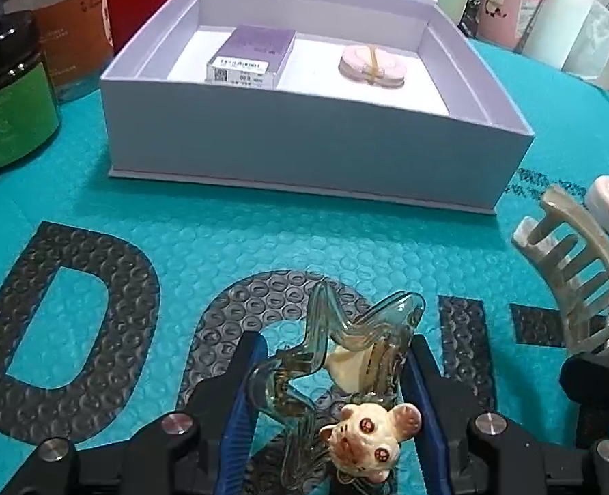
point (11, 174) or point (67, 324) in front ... Point (67, 324).
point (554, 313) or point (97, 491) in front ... Point (97, 491).
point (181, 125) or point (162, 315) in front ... Point (162, 315).
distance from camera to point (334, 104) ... 0.180m.
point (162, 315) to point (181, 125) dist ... 0.088m.
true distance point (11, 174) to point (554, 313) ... 0.310m.
